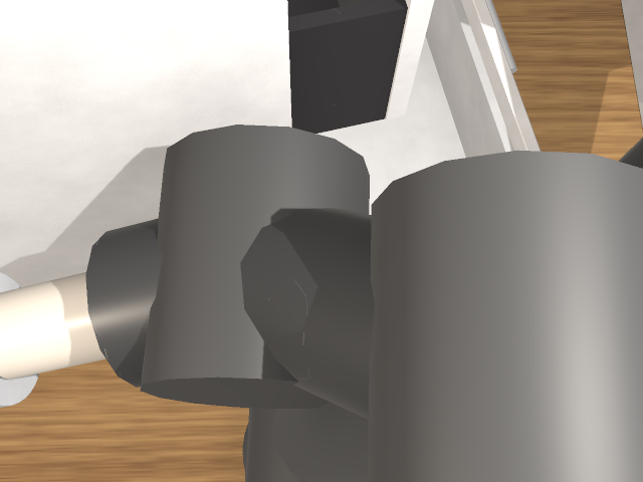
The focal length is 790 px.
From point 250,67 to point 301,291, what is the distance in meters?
0.114

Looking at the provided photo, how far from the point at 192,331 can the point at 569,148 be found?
638mm

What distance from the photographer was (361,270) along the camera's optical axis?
285 mm

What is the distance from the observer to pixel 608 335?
0.225 m

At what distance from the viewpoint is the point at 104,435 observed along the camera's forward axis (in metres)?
0.754

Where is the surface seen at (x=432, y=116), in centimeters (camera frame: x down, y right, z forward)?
(-13.3, 11.9, 84.9)

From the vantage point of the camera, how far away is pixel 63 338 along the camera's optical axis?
38.0 centimetres

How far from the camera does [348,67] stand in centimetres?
42.4

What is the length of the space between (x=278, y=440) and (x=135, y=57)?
0.280 meters

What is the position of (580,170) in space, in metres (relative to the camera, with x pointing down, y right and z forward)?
(-0.021, 0.078, 0.241)

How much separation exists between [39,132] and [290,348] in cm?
15.9

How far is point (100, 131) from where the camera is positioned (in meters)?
0.376

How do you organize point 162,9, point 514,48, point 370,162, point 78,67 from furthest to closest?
point 514,48
point 370,162
point 78,67
point 162,9

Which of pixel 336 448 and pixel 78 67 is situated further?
pixel 336 448

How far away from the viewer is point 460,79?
2.603 feet

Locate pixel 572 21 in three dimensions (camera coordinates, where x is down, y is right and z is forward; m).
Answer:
(-0.252, 0.288, 0.910)

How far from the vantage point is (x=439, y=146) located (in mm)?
838

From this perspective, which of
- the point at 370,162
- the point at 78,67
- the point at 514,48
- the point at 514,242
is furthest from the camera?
the point at 514,48

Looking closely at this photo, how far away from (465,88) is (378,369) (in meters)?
0.571

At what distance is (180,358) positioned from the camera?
0.324 metres

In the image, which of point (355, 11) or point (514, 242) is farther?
point (355, 11)

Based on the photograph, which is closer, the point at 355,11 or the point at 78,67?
the point at 78,67

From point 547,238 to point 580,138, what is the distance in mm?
675
